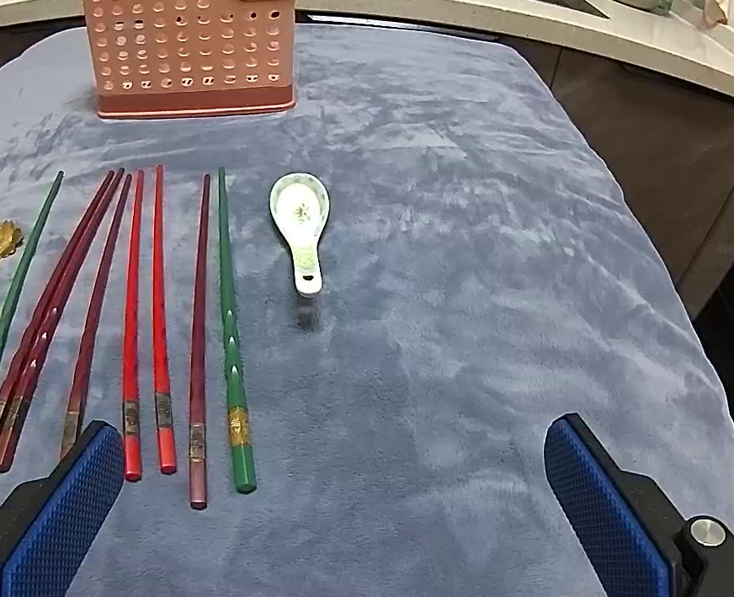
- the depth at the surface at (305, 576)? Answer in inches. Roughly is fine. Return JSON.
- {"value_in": 7}
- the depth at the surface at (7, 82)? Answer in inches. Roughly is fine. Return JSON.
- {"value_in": 19}
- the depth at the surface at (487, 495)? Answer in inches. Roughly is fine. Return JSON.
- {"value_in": 8}
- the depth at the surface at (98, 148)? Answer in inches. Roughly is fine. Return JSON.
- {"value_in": 15}
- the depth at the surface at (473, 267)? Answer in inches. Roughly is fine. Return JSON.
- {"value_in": 12}
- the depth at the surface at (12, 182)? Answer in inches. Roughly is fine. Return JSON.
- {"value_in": 13}
